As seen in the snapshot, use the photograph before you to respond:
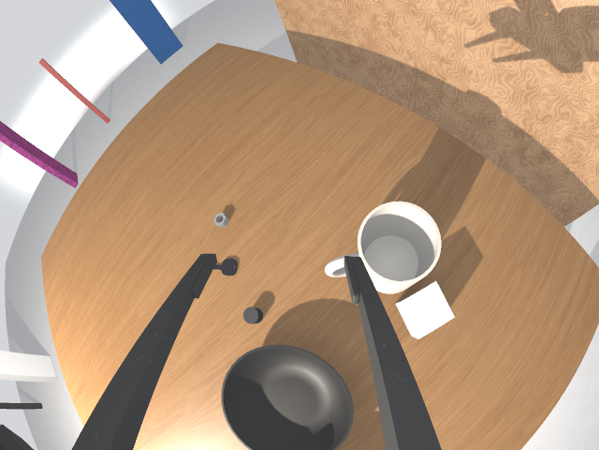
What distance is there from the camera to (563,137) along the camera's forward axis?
30.1cm

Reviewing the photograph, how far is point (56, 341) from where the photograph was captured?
40.7cm

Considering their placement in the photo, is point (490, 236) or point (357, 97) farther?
point (357, 97)

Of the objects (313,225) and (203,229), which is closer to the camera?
(313,225)

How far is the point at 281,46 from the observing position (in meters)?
1.591

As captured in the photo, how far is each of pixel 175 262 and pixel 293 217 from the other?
208mm

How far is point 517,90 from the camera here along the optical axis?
33.9 cm

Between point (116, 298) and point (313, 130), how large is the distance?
1.576 feet

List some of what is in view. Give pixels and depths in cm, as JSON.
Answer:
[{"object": "mug", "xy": [395, 247], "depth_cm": 28.8}, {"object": "cap", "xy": [253, 315], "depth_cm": 29.3}, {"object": "nut", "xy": [219, 217], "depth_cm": 36.9}, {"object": "block", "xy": [425, 310], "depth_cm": 21.9}, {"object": "key", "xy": [227, 267], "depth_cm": 33.8}, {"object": "bowl", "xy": [286, 400], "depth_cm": 25.4}]

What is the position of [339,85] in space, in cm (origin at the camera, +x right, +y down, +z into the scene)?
(7.4, -25.7, 41.1)

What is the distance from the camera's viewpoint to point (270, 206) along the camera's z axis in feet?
1.171

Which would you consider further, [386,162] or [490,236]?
[386,162]

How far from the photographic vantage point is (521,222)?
0.249 metres

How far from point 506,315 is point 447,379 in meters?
0.107

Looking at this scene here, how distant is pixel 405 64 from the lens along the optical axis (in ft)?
1.797

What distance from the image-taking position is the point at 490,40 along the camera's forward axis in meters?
0.302

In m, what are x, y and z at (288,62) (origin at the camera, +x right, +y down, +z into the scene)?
(-0.024, -0.363, 0.479)

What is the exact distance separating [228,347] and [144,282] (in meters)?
0.203
